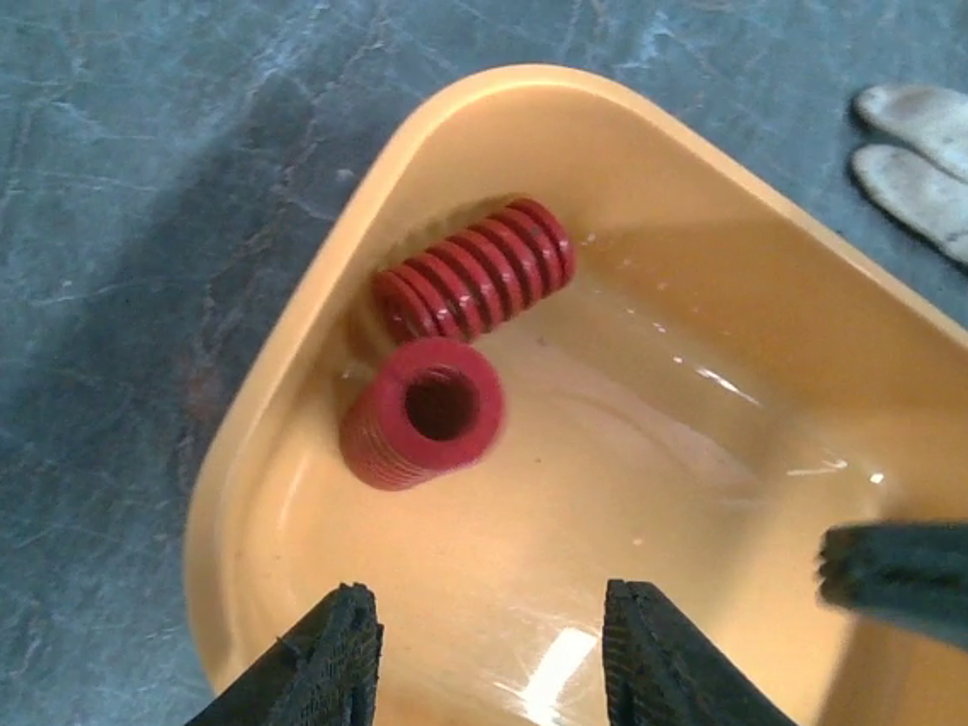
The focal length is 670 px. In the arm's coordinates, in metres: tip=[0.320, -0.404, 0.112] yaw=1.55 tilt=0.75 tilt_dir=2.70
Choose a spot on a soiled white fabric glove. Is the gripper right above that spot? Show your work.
Soiled white fabric glove: at (956, 186)
Where the gripper would land: (382, 612)
Error right in the picture ≈ 0.232 m
Error up in the picture ≈ 0.167 m
Picture right, in the arm's axes = (cos(yaw), sin(yaw)) = (cos(1.55), sin(1.55)) = (0.021, 1.000)
Picture up, in the arm's axes = (-sin(yaw), cos(yaw)) = (-1.000, 0.021)
Move = error right × picture right + error up × picture up = 0.232 × (0.021, 1.000) + 0.167 × (-1.000, 0.021) = (-0.162, 0.236) m
Goal = tip + move = (0.320, -0.404) + (-0.162, 0.236) = (0.158, -0.168) m
Distance to move = √((-0.162)² + 0.236²) = 0.286 m
Lined up (within 0.02 m)? 0.286 ≥ 0.02, so no
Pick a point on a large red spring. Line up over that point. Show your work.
Large red spring: at (480, 276)
Where the gripper would land: (382, 612)
Error right in the picture ≈ 0.016 m
Error up in the picture ≈ 0.086 m
Picture right, in the arm's axes = (cos(yaw), sin(yaw)) = (cos(1.55), sin(1.55)) = (0.021, 1.000)
Picture up, in the arm's axes = (-sin(yaw), cos(yaw)) = (-1.000, 0.021)
Move = error right × picture right + error up × picture up = 0.016 × (0.021, 1.000) + 0.086 × (-1.000, 0.021) = (-0.086, 0.018) m
Goal = tip + move = (0.320, -0.404) + (-0.086, 0.018) = (0.234, -0.386) m
Distance to move = √((-0.086)² + 0.018²) = 0.088 m
Lined up already (within 0.02 m)? 0.088 ≥ 0.02, so no
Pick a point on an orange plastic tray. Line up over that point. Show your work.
Orange plastic tray: at (734, 390)
Where the gripper would land: (382, 612)
Error right in the picture ≈ 0.121 m
Error up in the picture ≈ 0.073 m
Picture right, in the arm's axes = (cos(yaw), sin(yaw)) = (cos(1.55), sin(1.55)) = (0.021, 1.000)
Picture up, in the arm's axes = (-sin(yaw), cos(yaw)) = (-1.000, 0.021)
Move = error right × picture right + error up × picture up = 0.121 × (0.021, 1.000) + 0.073 × (-1.000, 0.021) = (-0.070, 0.123) m
Goal = tip + move = (0.320, -0.404) + (-0.070, 0.123) = (0.250, -0.281) m
Distance to move = √((-0.070)² + 0.123²) = 0.142 m
Lined up already (within 0.02 m)? 0.142 ≥ 0.02, so no
